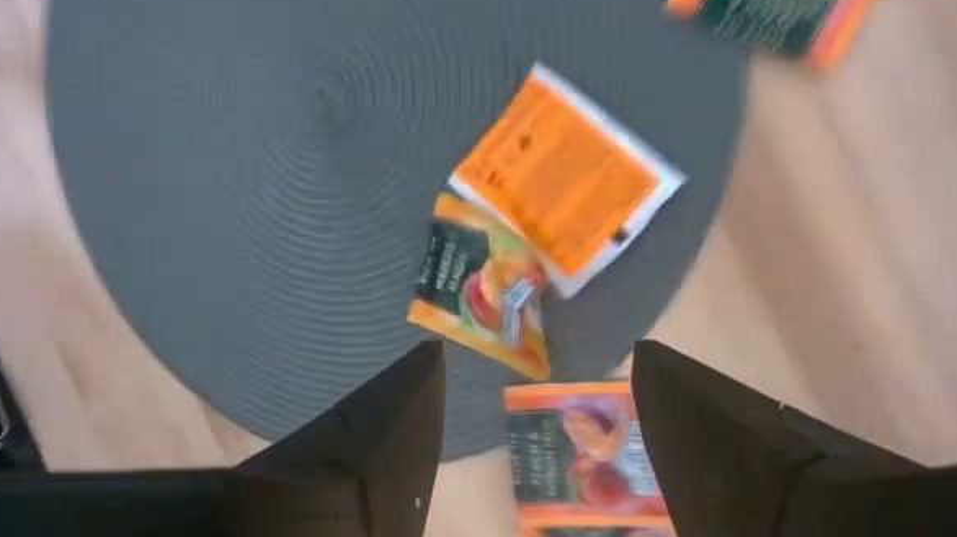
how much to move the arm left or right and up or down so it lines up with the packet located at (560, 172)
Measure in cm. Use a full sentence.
To point right at the packet located at (560, 172), I need to shift 1.8 cm right and 1.7 cm up.

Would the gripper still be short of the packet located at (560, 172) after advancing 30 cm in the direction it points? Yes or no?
no

